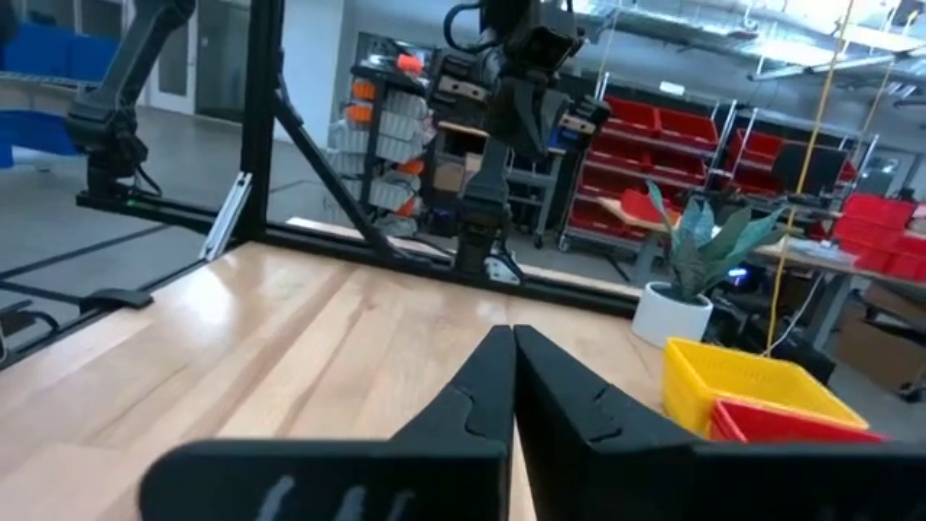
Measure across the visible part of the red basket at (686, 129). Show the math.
Real size ~ 50.5 cm
Edge pixels: (660, 123), (716, 136)
Apparent size = sqrt((716 - 660)**2 + (136 - 123)**2) = 57 px
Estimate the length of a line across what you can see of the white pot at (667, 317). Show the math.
Real size ~ 7.1 cm
Edge pixels: (660, 348), (677, 301)
Apparent size = sqrt((677 - 660)**2 + (348 - 301)**2) = 50 px
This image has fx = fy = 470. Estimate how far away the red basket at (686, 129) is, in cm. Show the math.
Depth = focal length * real size / apparent size = 470 * 50.5 / 57 = 416.4 cm
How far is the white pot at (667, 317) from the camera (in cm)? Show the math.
Depth = focal length * real size / apparent size = 470 * 7.1 / 50 = 66.7 cm
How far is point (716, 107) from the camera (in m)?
4.22
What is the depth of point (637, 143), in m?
4.16
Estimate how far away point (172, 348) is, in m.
0.43
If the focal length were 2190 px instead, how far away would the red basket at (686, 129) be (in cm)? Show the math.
Depth = focal length * real size / apparent size = 2190 * 50.5 / 57 = 1940.3 cm
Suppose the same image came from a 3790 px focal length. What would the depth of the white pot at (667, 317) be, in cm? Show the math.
Depth = focal length * real size / apparent size = 3790 * 7.1 / 50 = 538.2 cm
